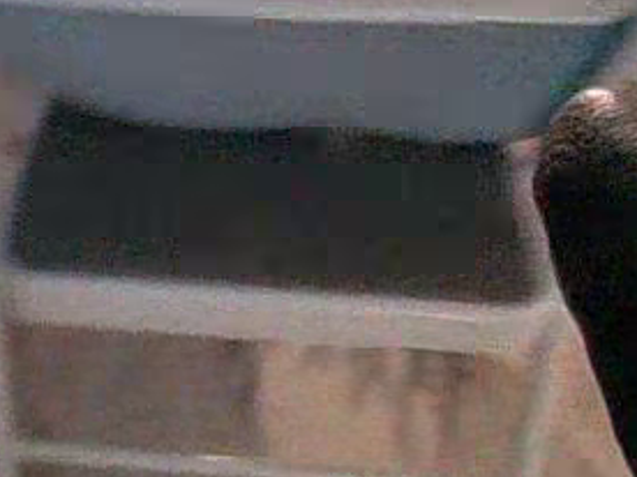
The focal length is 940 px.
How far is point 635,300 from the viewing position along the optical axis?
88 millimetres

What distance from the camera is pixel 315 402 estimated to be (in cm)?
103.9

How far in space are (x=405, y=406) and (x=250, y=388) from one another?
0.17 m

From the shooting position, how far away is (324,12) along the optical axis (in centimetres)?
51.1

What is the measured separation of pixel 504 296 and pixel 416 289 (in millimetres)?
55

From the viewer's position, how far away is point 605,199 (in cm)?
9.3

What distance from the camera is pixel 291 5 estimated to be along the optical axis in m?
0.51

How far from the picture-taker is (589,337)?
98 millimetres

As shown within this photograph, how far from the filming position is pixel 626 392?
9.1 cm

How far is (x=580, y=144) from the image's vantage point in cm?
9.8

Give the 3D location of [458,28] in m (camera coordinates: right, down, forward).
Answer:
(0.080, -0.121, 0.542)

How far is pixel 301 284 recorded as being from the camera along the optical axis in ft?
2.01

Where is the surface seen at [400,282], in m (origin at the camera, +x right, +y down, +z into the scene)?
(0.051, 0.026, 0.619)

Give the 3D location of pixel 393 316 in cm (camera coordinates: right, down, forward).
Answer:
(4.6, 4.8, 61.9)
